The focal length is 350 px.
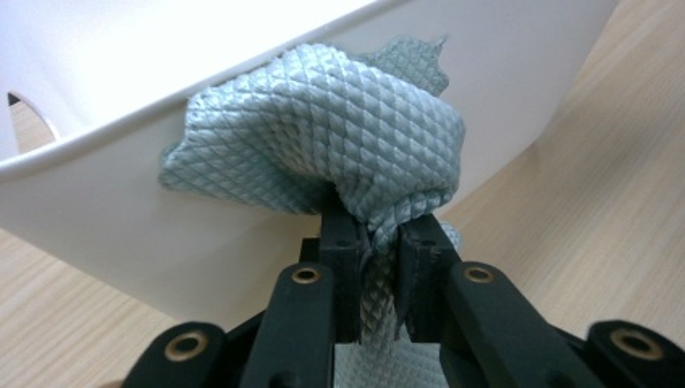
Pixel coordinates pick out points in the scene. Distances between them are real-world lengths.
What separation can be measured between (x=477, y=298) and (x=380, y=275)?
0.103 feet

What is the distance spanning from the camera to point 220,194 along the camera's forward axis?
0.08 meters

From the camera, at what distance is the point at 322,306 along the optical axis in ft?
0.20

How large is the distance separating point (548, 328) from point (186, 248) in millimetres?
84

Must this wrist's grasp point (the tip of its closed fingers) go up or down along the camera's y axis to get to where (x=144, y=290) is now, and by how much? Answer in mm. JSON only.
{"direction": "down", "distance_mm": 19}

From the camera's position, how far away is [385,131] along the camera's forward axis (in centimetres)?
8.0

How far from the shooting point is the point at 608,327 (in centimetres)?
5.8

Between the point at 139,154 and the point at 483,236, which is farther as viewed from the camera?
the point at 483,236

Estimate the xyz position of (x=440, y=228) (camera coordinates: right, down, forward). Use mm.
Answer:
(24, 8, 85)

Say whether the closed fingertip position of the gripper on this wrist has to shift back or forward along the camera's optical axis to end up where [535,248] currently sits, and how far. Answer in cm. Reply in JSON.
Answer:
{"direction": "forward", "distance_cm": 8.1}

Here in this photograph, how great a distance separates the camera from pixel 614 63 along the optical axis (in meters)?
0.27

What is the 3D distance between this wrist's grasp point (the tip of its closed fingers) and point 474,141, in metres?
0.09

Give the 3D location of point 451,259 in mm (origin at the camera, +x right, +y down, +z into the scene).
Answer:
(24, 14, 76)

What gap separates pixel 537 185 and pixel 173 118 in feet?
0.70

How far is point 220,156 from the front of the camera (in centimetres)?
7.8

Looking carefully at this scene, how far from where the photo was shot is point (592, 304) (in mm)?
174

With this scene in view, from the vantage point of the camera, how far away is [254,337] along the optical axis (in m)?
0.07

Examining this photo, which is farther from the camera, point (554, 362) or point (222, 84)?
point (222, 84)

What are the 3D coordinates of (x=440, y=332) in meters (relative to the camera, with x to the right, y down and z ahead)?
(0.022, 0.031, 0.078)

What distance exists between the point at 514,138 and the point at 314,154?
0.17 meters

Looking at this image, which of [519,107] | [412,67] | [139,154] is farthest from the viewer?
[519,107]

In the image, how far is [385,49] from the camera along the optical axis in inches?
3.50

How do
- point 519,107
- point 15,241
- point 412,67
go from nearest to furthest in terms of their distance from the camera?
point 412,67, point 519,107, point 15,241

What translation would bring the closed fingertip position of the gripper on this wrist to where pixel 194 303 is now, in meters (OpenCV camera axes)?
(-0.059, 0.029, 0.003)

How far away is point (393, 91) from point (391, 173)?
0.74 inches

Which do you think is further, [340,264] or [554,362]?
[340,264]
